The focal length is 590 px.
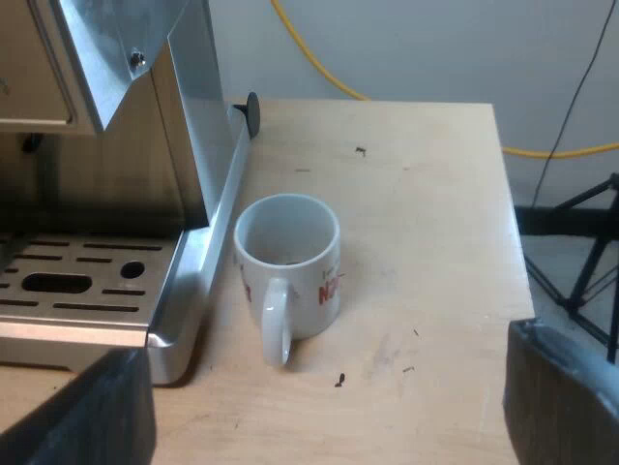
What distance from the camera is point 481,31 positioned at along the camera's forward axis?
3.718ft

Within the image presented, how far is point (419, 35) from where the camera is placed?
1143 millimetres

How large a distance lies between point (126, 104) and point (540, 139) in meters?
1.084

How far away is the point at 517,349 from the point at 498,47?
3.839ft

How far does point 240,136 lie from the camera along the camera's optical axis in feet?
2.034

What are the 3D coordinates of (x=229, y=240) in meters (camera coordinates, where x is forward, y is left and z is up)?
(0.581, 0.087, 0.003)

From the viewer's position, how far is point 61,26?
284 millimetres

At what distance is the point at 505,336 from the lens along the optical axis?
1.638 feet

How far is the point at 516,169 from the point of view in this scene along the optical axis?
1.409 meters

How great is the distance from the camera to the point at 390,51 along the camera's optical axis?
1.170 meters

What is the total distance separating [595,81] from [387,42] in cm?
43.1

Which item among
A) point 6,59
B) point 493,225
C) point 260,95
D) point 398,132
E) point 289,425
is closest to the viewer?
point 6,59

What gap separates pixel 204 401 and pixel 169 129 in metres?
0.213

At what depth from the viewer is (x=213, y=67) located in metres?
0.535

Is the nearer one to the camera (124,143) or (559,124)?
(124,143)

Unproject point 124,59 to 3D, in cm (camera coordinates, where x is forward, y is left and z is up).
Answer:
(34.7, 11.3, 10.7)

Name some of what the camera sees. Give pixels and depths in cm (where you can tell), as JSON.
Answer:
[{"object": "slotted tray", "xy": [77, 282], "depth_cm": 47.9}, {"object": "mug", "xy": [287, 261]}, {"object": "yellow cable", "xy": [309, 58]}, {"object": "black stand", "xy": [583, 223], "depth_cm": 156.3}]
